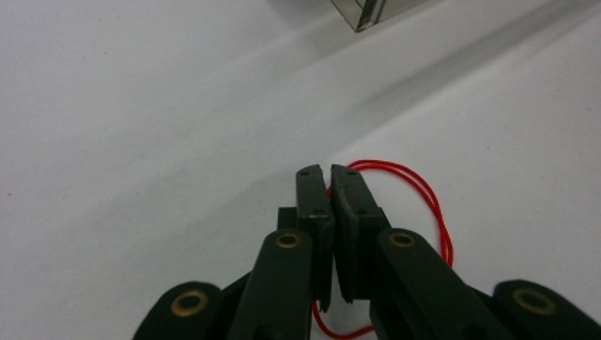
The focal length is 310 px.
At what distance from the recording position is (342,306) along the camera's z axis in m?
0.113

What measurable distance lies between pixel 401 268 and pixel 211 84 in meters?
0.115

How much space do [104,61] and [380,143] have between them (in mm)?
132

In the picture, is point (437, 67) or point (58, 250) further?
point (437, 67)

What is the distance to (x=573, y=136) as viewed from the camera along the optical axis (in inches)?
5.67

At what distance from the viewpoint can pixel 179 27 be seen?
14.8cm

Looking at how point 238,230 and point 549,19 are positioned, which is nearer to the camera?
point 238,230

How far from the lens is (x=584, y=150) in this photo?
0.466ft

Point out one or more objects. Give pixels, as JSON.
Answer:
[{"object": "red band", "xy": [425, 203]}]

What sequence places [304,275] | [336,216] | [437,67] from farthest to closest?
[437,67] > [336,216] > [304,275]

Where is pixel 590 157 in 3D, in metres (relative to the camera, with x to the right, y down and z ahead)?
(0.133, -0.006, 0.141)

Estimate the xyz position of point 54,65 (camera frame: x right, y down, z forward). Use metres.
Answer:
(-0.113, -0.048, 0.140)

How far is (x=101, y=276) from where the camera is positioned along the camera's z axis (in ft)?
0.376

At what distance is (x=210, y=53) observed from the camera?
14.4 cm

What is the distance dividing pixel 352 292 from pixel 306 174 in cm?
3.8

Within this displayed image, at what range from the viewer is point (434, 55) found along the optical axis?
0.497 feet

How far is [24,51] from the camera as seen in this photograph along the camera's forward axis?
142 mm

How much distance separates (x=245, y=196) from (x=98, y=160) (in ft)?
0.209
